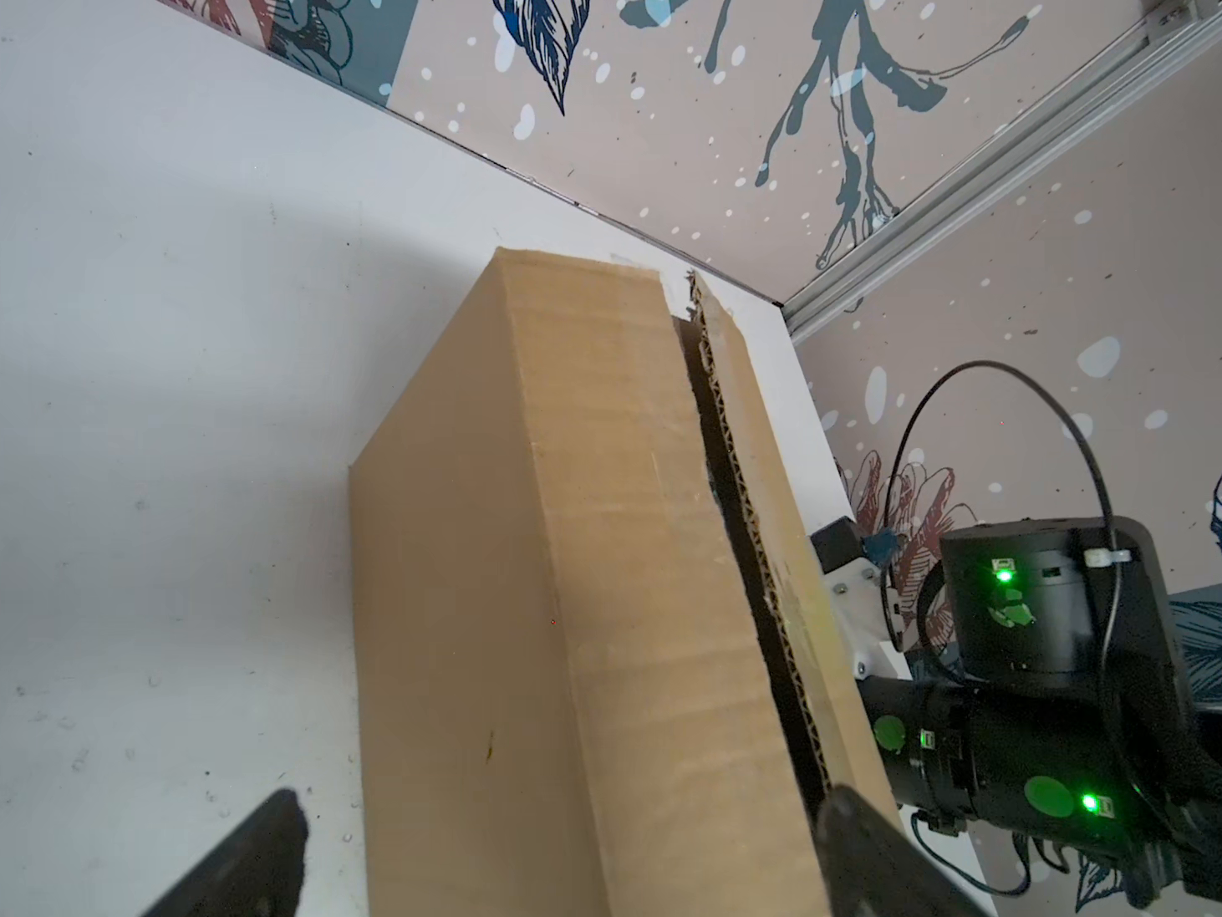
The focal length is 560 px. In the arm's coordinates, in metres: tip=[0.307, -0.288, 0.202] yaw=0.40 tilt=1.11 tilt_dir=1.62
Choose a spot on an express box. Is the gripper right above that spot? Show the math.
Express box: pixel (542, 608)
Spot straight below the gripper: (284, 835)
Error right in the picture ≈ 0.019 m
Error up in the picture ≈ 0.047 m
Picture right, in the arm's axes = (cos(yaw), sin(yaw)) = (cos(0.40), sin(0.40)) = (0.921, 0.389)
Picture up, in the arm's axes = (-sin(yaw), cos(yaw)) = (-0.389, 0.921)
Move = error right × picture right + error up × picture up = 0.019 × (0.921, 0.389) + 0.047 × (-0.389, 0.921) = (-0.001, 0.051) m
Goal = tip + move = (0.307, -0.288) + (-0.001, 0.051) = (0.306, -0.237) m
Length of the move = √((-0.001)² + 0.051²) = 0.051 m
Lined up (within 0.02 m)? 0.051 ≥ 0.02, so no
